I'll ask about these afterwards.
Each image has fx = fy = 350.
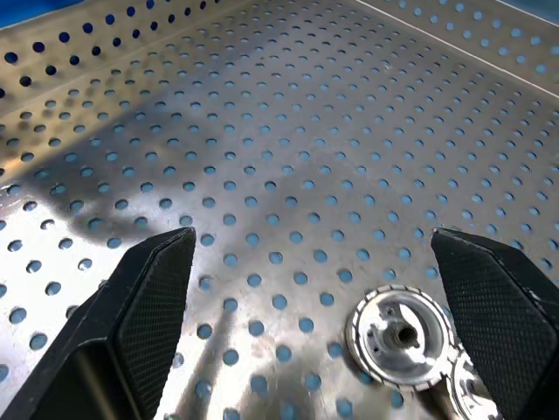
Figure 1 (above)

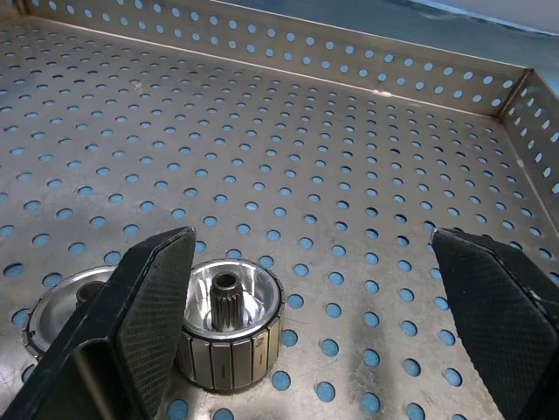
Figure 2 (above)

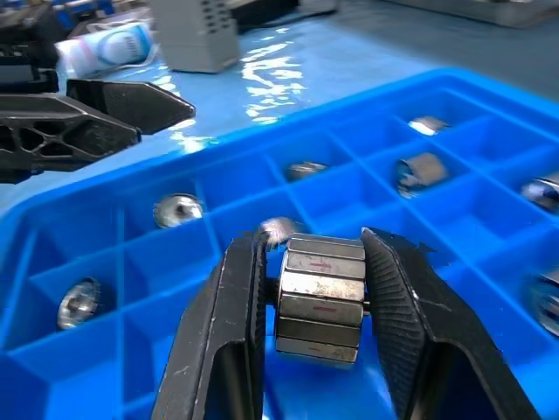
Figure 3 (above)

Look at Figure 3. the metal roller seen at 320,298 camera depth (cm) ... 9
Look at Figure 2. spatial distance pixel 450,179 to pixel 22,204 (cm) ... 22
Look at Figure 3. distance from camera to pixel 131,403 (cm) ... 13
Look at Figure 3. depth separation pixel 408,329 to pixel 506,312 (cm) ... 7
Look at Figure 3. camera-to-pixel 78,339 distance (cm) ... 16
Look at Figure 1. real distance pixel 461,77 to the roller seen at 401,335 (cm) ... 21
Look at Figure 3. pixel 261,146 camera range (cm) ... 25
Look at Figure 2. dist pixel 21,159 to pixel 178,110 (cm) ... 9
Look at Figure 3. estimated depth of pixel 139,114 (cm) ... 18
